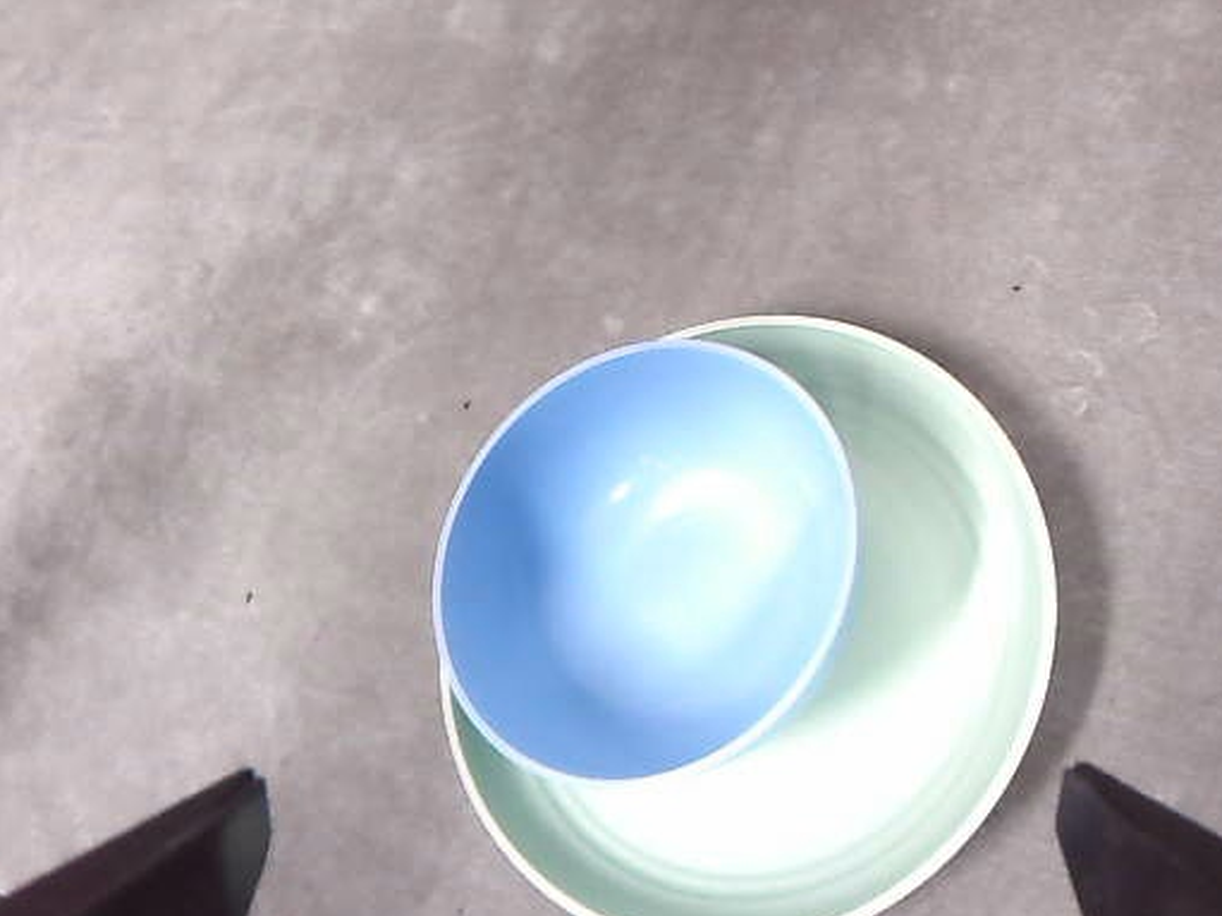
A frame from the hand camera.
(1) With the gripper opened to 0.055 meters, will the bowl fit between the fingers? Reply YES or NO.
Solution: NO
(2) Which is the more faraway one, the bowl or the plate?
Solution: the bowl
